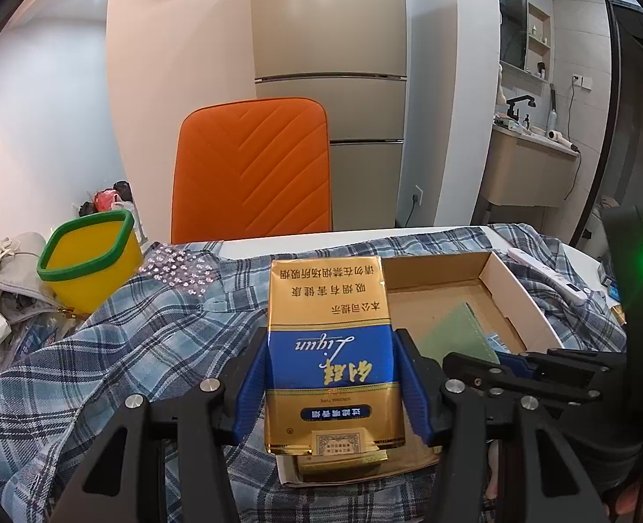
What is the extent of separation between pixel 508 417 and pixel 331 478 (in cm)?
12.1

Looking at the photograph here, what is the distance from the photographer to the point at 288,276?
4.32 inches

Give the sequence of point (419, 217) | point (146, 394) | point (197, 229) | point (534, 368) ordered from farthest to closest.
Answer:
point (419, 217)
point (197, 229)
point (146, 394)
point (534, 368)

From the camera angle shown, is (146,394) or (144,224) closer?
(146,394)

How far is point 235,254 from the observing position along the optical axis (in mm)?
334

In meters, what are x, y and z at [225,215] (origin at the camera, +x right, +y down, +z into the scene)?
(-0.208, -0.100, 0.548)

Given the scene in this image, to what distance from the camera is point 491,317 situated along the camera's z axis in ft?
0.78

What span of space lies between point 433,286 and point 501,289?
0.08 meters

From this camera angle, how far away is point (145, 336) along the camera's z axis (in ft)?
0.61

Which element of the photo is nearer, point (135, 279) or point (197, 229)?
point (135, 279)

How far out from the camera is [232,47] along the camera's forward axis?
95.4cm

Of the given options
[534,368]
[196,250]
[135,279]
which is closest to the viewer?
[534,368]

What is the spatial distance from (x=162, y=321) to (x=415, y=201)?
55.23 inches

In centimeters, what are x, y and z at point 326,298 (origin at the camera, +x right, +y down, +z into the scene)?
(0.2, 1.5, 10.5)

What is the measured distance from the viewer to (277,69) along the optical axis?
692mm

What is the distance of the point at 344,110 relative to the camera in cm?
80.4

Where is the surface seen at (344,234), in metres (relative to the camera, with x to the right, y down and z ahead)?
(0.032, -0.037, 0.371)

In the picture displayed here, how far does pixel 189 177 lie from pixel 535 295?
2.145ft

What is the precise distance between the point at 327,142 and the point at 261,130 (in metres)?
0.13

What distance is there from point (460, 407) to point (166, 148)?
5.305ft

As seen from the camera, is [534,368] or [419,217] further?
[419,217]

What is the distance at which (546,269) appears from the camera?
261 millimetres

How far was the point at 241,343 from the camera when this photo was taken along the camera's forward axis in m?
0.21
